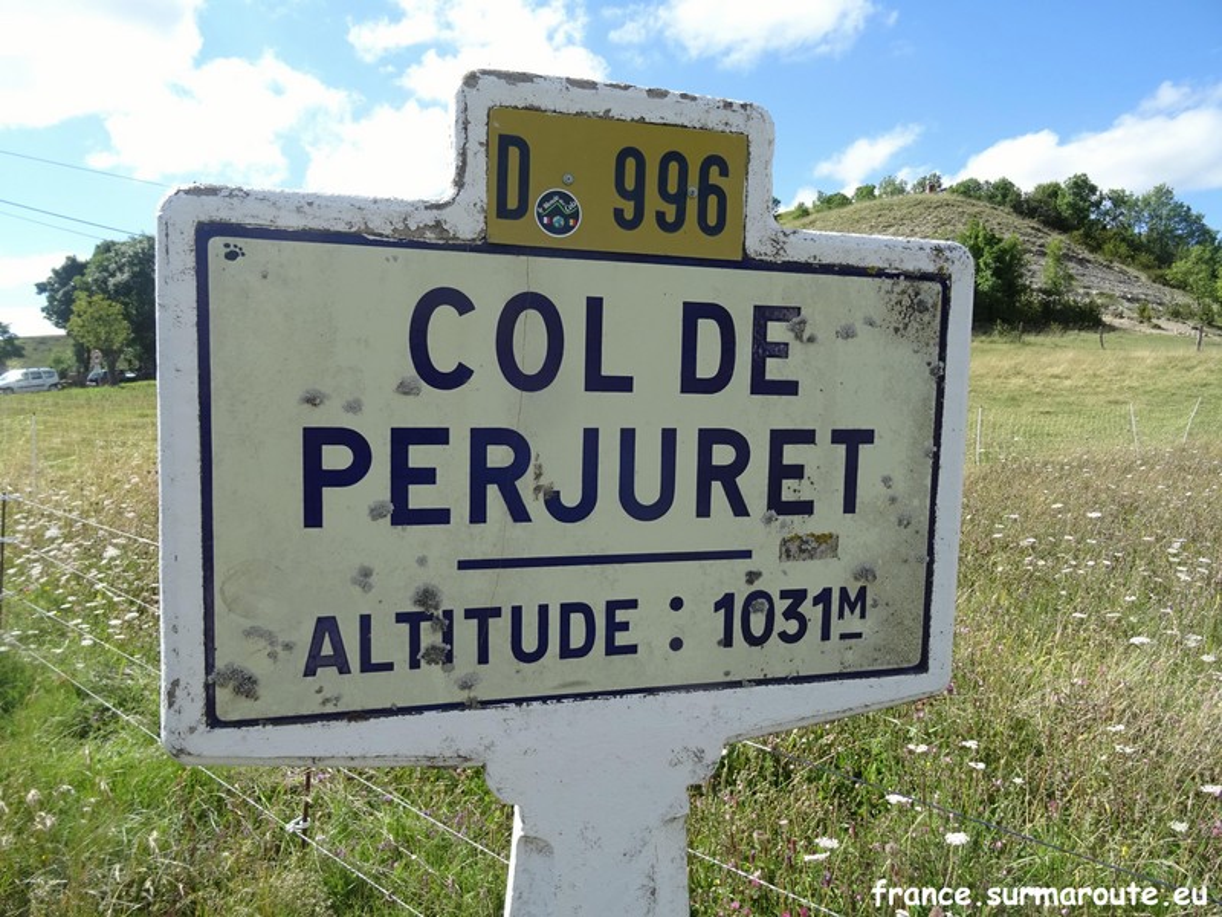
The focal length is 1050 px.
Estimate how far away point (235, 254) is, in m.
1.180
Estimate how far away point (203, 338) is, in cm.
117.1
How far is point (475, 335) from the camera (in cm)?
123.7
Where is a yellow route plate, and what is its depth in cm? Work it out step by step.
Position in the image: (613, 187)
Edges: (488, 171), (741, 199)
Size in the image = √((741 − 488)² + (199 − 171)²) = 255 px
True size ≈ 31.0 cm
Distance = focal length × true size / size in the image = 1050 × 31.0 / 255 = 127.6 cm
